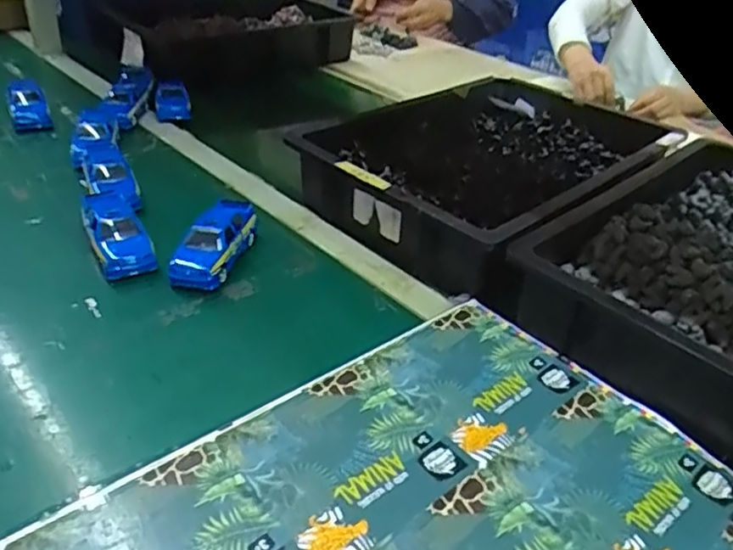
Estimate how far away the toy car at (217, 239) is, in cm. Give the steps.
Endpoints: (247, 201), (182, 288)
Actual size ≈ 11.2 cm
Size in pixels = √((247 - 182)² + (288 - 201)²) = 109 px
Focal length ≈ 640 px
Depth = focal length · actual size / size in pixels = 640 · 11.2 / 109 = 65.8 cm
